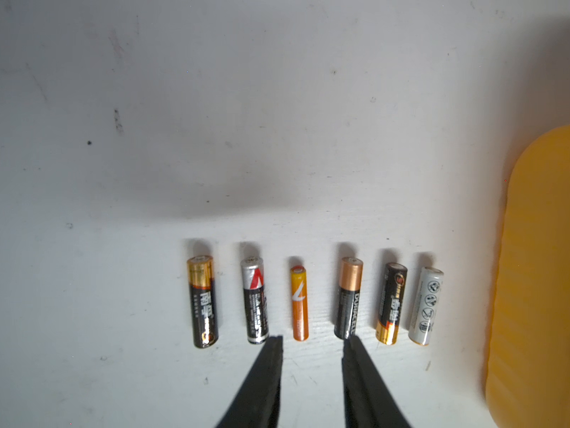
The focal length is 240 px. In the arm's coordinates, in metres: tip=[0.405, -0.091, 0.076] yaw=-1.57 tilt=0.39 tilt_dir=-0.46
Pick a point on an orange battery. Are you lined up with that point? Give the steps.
Orange battery: at (298, 303)
Where the gripper would land: (299, 286)
Error right in the picture: about -0.001 m
Error up in the picture: about -0.011 m
Picture right, in the arm's axes = (cos(yaw), sin(yaw)) = (cos(-1.57), sin(-1.57)) = (0.001, -1.000)
Picture up, in the arm's axes = (-sin(yaw), cos(yaw)) = (1.000, 0.001)
Move = error right * picture right + error up * picture up = -0.001 * (0.001, -1.000) + (-0.011) * (1.000, 0.001) = (-0.011, 0.001) m
Target = tip + move = (0.405, -0.091) + (-0.011, 0.001) = (0.394, -0.090) m
Distance to move = sqrt((-0.011)^2 + 0.001^2) = 0.011 m
Lined up (within 0.02 m)? 0.011 < 0.02, so yes
